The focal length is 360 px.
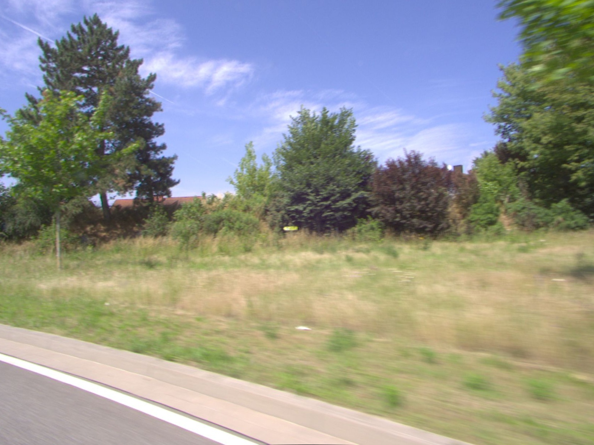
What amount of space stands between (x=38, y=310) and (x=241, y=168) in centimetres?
2006

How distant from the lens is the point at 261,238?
19.3 m

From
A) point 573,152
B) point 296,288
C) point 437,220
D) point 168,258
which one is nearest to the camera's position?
point 296,288

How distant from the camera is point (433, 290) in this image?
5712 mm

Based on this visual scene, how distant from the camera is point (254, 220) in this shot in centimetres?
2131

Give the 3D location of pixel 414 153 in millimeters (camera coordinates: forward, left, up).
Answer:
(19595, -6358, 3567)

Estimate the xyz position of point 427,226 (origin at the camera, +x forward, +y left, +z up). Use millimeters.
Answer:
(19255, -6935, -225)

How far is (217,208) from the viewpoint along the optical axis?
74.2 feet

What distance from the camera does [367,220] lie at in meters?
22.6

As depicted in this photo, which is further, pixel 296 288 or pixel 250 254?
pixel 250 254

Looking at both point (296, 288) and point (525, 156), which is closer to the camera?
point (296, 288)

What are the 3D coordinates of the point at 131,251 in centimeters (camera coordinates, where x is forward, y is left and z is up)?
(1852, 831, -140)

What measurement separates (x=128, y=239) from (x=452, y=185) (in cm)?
2078

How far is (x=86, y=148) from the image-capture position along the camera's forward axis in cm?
1199

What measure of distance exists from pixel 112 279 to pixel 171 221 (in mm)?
14995

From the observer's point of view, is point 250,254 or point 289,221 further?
point 289,221

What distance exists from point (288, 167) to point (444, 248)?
39.7 feet

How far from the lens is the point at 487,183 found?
2316 centimetres

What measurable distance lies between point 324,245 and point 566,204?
14887mm

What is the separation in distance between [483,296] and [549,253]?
27.0 ft

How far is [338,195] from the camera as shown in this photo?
20063 millimetres

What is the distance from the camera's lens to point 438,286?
5.73m

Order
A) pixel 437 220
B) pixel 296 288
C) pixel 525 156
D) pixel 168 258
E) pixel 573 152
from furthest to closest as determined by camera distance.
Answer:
pixel 525 156 > pixel 573 152 > pixel 437 220 > pixel 168 258 > pixel 296 288
